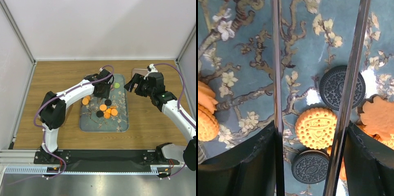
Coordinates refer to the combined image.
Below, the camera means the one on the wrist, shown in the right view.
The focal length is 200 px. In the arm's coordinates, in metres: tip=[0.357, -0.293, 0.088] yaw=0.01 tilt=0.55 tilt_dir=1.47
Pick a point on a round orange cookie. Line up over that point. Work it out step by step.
Round orange cookie: at (316, 127)
Spot straight below the gripper: (307, 94)
Gap right in the image ≈ 0.008 m
Gap up in the image ≈ -0.033 m
Image right, in the arm's axes = (cos(yaw), sin(yaw)) = (cos(0.01), sin(0.01)) = (1.000, 0.010)
Image up, in the arm's axes = (-sin(yaw), cos(yaw)) = (-0.010, 1.000)
Move = gap right * image right + gap up * image up = 0.008 * (1.000, 0.010) + (-0.033) * (-0.010, 1.000) = (0.008, -0.033) m
New position = tip + move = (0.357, -0.293) + (0.008, -0.033) = (0.365, -0.326) m
Distance to move = sqrt(0.008^2 + (-0.033)^2) = 0.034 m
Already lined up (within 0.02 m)? 0.034 >= 0.02, so no
